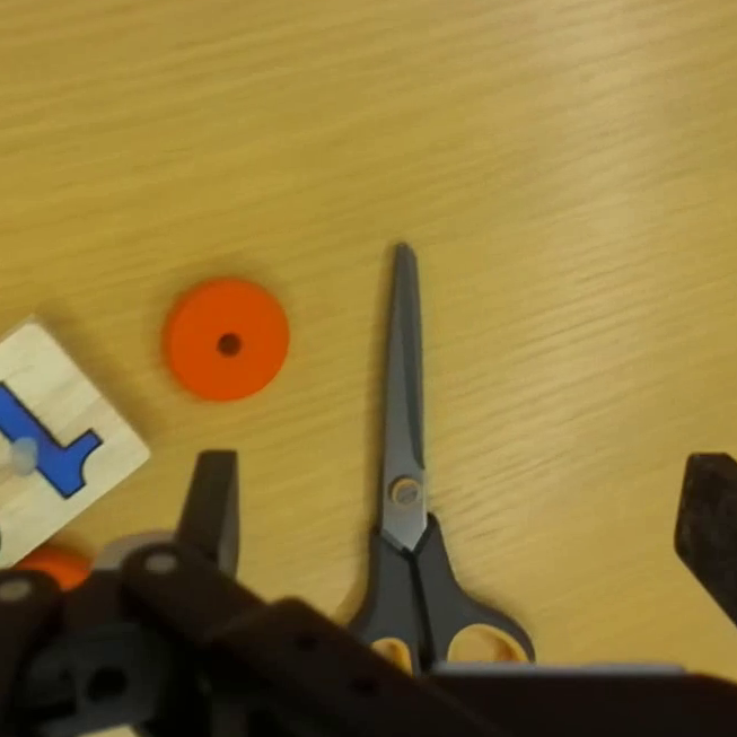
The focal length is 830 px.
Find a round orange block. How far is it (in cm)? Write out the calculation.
Pixel: (225, 341)
Endpoints: (198, 395), (254, 284)
Size in pixels = sqrt((254 - 198)^2 + (395 - 284)^2) = 124 px
True size ≈ 3.6 cm
Distance = focal length * true size / size in pixels = 830 * 3.6 / 124 = 24.1 cm
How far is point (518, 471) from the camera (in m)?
0.294
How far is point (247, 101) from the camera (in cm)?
23.2
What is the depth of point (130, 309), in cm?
24.1
